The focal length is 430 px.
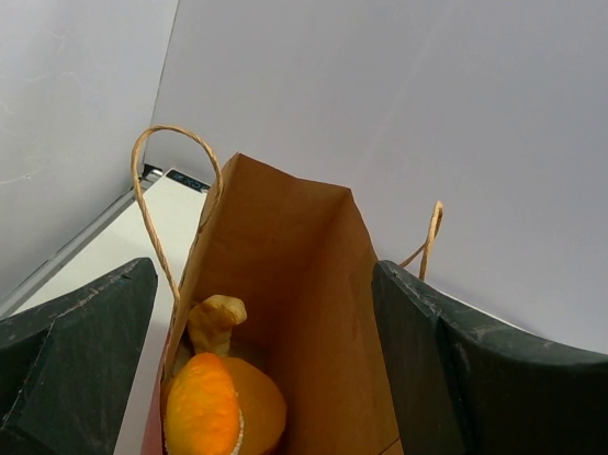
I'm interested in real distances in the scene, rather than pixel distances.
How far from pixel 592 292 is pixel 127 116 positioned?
873 millimetres

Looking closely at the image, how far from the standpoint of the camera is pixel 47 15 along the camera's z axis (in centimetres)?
38.4

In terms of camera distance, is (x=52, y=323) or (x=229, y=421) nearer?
(x=52, y=323)

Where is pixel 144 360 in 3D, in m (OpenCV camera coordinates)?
(-0.184, 0.153, 0.486)

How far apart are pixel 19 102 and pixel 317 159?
0.473 m

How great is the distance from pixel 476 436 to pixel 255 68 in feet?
2.271

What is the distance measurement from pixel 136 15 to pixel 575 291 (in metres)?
0.872

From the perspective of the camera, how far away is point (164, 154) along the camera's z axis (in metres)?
0.801

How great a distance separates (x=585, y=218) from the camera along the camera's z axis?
2.461 feet

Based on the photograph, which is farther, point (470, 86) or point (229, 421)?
point (470, 86)

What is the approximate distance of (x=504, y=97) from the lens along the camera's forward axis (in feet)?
2.182

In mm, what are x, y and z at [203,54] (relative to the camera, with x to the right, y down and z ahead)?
(-164, -284, 689)

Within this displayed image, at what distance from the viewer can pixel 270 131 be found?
74.5 centimetres

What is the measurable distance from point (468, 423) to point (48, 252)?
618 millimetres

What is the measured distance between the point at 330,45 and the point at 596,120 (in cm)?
41.4

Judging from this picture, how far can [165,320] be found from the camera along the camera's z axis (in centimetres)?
54.1

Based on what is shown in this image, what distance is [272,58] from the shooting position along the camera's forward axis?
0.679 m

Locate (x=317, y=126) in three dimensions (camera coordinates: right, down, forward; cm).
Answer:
(2.2, -17.1, 73.0)

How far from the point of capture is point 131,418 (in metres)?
0.430

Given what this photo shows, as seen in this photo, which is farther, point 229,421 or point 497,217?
point 497,217

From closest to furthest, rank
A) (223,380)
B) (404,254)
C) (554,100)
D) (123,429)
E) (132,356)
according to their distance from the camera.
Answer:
(132,356)
(223,380)
(123,429)
(554,100)
(404,254)

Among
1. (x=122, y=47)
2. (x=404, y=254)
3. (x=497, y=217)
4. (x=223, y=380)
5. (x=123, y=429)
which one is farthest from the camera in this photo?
(x=404, y=254)

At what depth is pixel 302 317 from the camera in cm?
45.2
